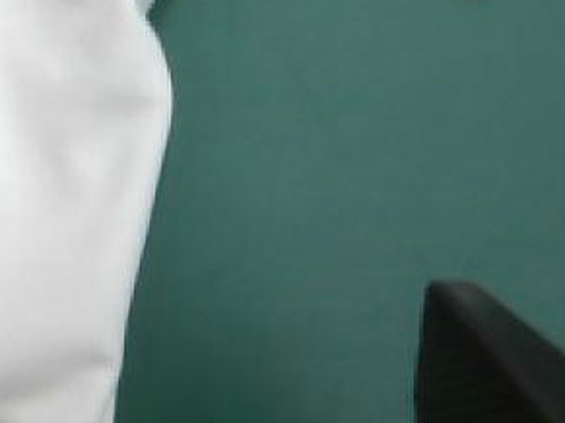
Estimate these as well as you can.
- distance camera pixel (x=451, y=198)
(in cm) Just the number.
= 29.0
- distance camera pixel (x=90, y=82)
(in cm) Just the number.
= 27.5
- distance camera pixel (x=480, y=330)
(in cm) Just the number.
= 10.6
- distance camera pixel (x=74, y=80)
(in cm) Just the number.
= 27.5
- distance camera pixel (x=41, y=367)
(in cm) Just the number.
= 26.0
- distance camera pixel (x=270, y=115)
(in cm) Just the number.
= 28.6
